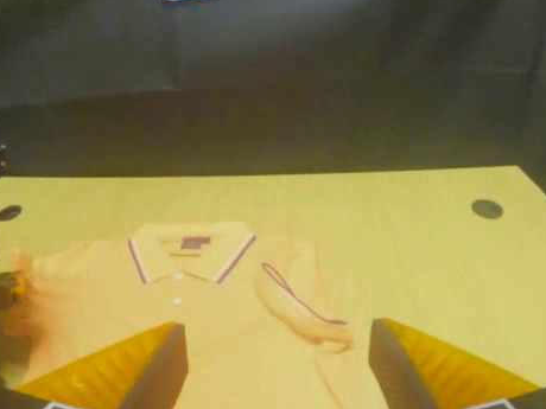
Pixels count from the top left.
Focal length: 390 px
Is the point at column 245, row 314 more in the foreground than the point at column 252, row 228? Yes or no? yes
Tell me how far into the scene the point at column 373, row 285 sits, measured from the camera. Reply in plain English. From the lens, the point at column 373, row 285 is about 0.435 m away.
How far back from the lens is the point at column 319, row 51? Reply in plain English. In camera coordinates, the point at column 319, row 51 has a depth of 0.537 m.
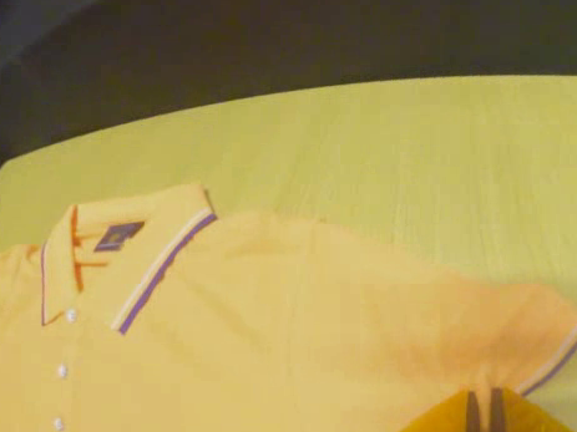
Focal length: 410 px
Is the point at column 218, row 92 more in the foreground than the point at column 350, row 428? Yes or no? no
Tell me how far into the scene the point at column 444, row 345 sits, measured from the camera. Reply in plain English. From the lens, the point at column 444, row 345 is about 0.148 m away.
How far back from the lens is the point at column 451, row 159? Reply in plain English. In camera coordinates, the point at column 451, row 159 has a depth of 0.226 m.
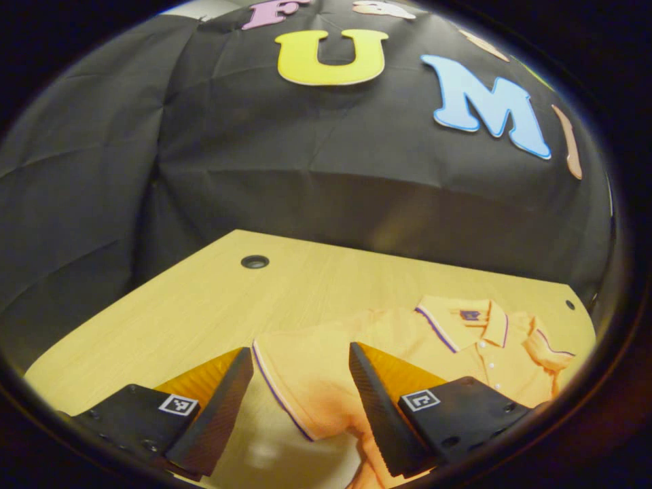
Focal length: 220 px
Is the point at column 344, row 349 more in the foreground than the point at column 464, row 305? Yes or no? yes
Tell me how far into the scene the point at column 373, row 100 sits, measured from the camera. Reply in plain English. From the lens, the point at column 373, row 100 is about 0.403 m away.
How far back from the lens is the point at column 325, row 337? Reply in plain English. In camera coordinates, the point at column 325, row 337 has a depth of 0.234 m.
